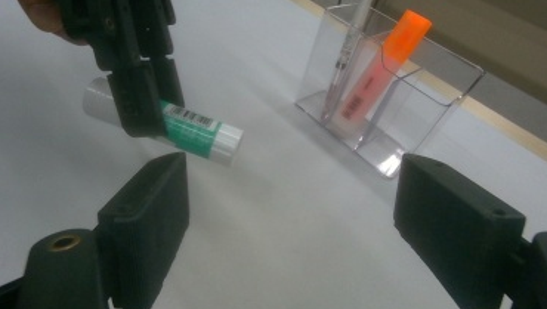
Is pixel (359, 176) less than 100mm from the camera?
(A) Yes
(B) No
(B)
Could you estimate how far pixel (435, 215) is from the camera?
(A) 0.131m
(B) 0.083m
(B)
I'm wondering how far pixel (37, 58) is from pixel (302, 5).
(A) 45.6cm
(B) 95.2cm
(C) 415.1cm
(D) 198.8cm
(A)
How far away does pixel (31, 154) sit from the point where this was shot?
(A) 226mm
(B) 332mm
(A)
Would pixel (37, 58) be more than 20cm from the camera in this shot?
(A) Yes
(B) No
(A)
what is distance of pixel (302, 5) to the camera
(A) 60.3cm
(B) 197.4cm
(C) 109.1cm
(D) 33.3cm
(A)
